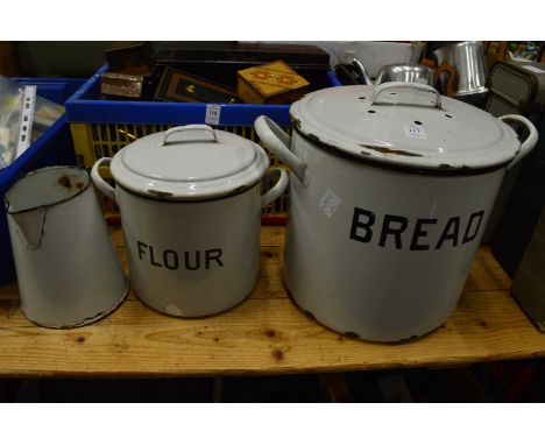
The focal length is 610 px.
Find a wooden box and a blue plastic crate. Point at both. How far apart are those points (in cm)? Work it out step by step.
Wooden box: at (192, 89), depth: about 113.9 cm
Blue plastic crate: at (158, 117), depth: about 106.3 cm
Gap across the image: about 8.2 cm
Depth gap = 113.9 - 106.3 = 7.6 cm
Total distance = sqrt(gap across the image^2 + depth gap^2) = sqrt(8.2^2 + 7.6^2) = 11.2 cm
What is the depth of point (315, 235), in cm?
90.8
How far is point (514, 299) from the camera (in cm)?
103.9
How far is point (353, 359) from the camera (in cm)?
92.7
